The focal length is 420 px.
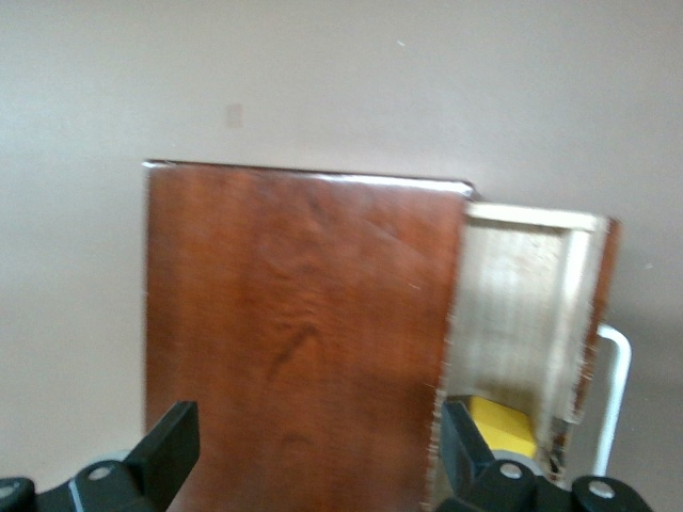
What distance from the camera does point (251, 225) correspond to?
1.021 ft

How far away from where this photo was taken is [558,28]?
411 mm

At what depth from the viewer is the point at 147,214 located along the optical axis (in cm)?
34.2

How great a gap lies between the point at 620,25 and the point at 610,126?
0.094m

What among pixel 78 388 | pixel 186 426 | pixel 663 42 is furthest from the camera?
pixel 78 388

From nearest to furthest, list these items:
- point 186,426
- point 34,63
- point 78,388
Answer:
point 186,426 → point 34,63 → point 78,388

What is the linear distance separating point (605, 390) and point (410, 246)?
1.071ft

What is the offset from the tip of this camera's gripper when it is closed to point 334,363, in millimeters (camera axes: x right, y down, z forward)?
(3, 13, 139)

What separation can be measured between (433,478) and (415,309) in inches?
4.95

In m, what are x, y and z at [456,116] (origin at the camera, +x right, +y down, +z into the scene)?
(0.122, -0.158, 0.453)

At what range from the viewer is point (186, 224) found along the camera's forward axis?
33.0cm

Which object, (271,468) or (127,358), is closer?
(271,468)

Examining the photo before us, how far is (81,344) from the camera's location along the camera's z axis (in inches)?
26.70

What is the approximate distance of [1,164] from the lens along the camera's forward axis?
68.6 centimetres

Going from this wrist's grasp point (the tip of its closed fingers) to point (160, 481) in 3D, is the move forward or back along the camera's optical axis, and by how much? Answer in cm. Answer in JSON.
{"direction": "back", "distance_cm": 4.1}

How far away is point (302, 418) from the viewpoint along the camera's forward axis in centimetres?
31.8

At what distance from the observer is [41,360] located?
714 mm

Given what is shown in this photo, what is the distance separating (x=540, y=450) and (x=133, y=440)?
0.624 meters

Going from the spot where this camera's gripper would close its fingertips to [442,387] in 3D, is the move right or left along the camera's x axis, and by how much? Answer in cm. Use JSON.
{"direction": "right", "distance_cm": 7.7}

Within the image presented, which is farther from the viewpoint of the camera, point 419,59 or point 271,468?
point 419,59

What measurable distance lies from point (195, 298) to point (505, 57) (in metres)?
0.390

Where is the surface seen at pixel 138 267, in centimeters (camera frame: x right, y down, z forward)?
(-31.2, 1.0, 62.2)

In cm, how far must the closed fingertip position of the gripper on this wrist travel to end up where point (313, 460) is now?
18.2

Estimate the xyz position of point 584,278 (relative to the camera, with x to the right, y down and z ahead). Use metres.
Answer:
(0.177, 0.013, 0.303)

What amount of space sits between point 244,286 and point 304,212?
3.00 inches

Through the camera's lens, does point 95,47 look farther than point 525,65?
Yes

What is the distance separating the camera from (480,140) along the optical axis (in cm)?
44.8
